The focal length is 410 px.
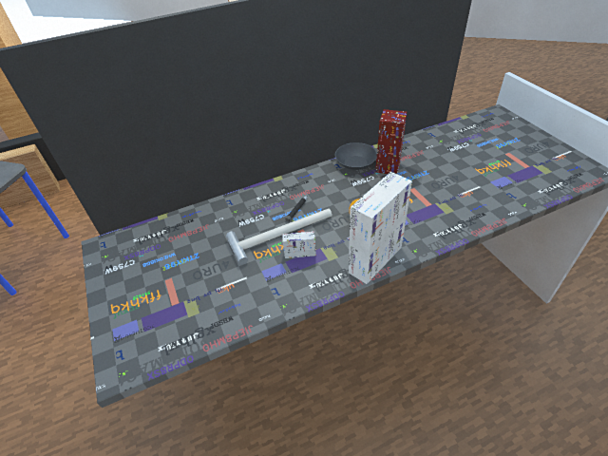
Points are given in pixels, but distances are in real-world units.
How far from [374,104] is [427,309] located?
89.5cm

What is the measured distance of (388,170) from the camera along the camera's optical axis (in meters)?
1.337

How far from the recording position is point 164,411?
151.6 centimetres

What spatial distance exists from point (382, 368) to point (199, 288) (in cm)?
86.8

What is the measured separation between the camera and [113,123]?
51.48 inches

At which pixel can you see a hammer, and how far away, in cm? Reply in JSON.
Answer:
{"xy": [271, 235], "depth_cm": 115.3}

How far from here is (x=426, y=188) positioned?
4.221 ft

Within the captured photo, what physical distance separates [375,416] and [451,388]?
1.005 ft

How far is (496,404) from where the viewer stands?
146.7 centimetres

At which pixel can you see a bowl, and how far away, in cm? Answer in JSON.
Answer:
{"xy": [355, 156], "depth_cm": 142.1}

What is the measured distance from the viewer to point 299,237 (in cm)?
107.3

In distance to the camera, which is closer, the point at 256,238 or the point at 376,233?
the point at 376,233

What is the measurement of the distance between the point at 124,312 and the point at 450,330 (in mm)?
1257

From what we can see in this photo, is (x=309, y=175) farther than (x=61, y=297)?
No

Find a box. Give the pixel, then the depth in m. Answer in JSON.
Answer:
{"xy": [378, 226], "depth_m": 0.924}

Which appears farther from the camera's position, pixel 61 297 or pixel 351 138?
pixel 61 297

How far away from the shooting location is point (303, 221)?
1.180 metres

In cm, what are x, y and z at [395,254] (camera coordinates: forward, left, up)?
(110.5, -24.7, -7.0)

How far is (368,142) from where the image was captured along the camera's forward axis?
1833mm

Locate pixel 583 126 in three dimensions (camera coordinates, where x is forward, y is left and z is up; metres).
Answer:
(1.332, -0.909, 0.329)
